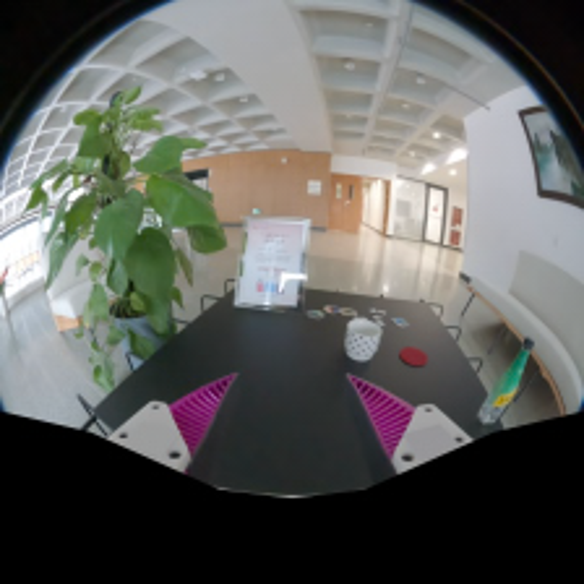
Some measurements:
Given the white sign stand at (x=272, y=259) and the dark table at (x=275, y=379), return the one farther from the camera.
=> The white sign stand sits farther back.
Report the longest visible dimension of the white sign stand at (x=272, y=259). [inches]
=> Probably 12.6 inches.
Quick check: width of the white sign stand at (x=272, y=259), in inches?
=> Looks like 8.5 inches.
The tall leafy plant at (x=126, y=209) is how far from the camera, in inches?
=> About 16.6 inches.
